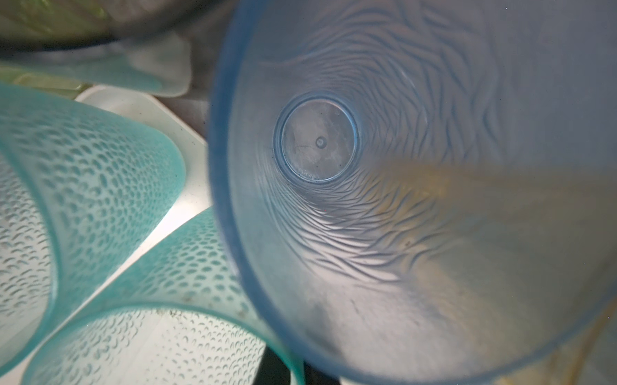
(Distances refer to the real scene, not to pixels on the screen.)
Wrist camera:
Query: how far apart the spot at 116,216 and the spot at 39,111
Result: 3.4 centimeters
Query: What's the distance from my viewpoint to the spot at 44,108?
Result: 6.3 centimeters
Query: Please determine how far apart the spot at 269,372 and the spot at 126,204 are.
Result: 7.3 centimeters
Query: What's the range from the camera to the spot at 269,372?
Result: 6.5 centimeters
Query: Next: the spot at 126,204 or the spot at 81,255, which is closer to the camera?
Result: The spot at 81,255
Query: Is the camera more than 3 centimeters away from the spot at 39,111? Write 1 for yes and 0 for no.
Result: 1
